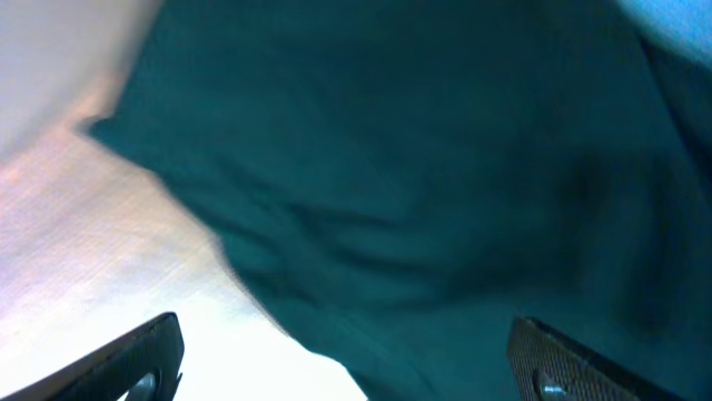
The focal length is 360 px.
Query: Is the separation between the spot at [261, 76] and the camera under 60 cm?
Result: Yes
Query: Which one is more distant from the lens: the spot at [164, 299] or the spot at [348, 279]?
Result: spot at [164, 299]
Query: What's the as-the-crow-flies distance from the spot at [705, 271] to the spot at [164, 299]? Answer in cm. Leave out the unit.
Result: 36.6
Query: the depth at the spot at [383, 167]? Answer in cm. Leave out the unit.
Result: 24.0
Query: How far is the spot at [705, 271] from where the picture was taken? Answer in cm. Leave out the unit.
Result: 20.7
